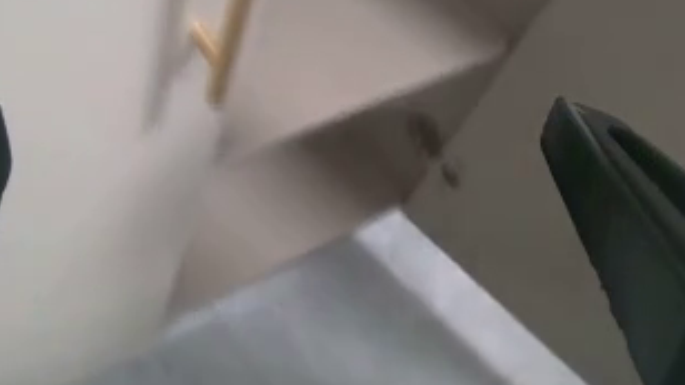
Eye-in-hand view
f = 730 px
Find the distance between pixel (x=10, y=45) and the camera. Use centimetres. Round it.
36 cm

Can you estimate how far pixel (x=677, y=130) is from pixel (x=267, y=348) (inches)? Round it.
20 in

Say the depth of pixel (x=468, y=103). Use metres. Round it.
0.83 m

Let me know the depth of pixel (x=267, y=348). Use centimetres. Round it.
91 cm

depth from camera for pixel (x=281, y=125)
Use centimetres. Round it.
56 cm

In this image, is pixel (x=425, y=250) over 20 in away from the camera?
yes

